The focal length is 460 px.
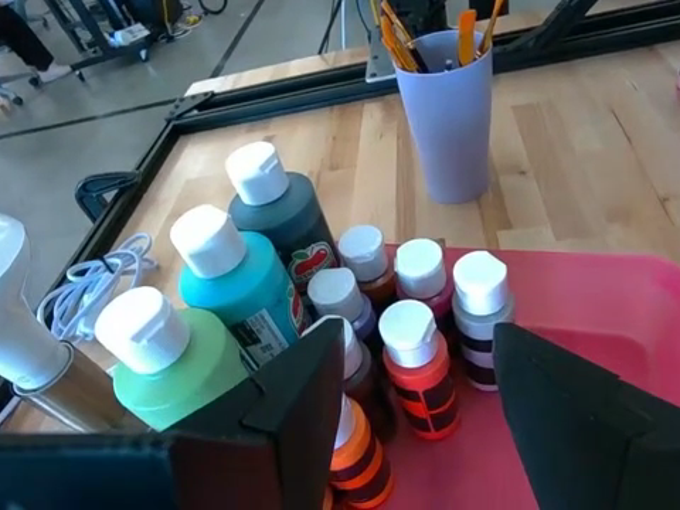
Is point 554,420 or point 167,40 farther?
point 167,40

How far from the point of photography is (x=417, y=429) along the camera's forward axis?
26.9cm

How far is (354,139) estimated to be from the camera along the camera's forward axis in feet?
1.779

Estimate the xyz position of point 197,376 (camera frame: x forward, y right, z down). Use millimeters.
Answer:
(185, -56, 48)

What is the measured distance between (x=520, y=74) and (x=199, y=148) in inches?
16.75

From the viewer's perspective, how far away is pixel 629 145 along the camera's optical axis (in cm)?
40.5

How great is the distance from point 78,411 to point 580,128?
1.608 ft

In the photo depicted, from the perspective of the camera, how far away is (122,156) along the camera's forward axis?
9.097 feet

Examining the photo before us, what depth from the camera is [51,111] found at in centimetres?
362.8

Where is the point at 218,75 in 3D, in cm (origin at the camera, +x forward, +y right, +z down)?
(326.1, -83.2, -124.3)

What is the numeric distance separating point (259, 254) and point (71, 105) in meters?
4.087

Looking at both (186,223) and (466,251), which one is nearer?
(186,223)

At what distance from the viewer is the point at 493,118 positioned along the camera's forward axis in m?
0.495

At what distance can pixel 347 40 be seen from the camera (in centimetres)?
308.1

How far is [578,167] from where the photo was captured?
40.3cm

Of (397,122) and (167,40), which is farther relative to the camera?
(167,40)

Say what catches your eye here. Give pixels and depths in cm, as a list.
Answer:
- pink tray (629, 319): 27.3 cm

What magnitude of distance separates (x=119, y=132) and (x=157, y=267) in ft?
9.639
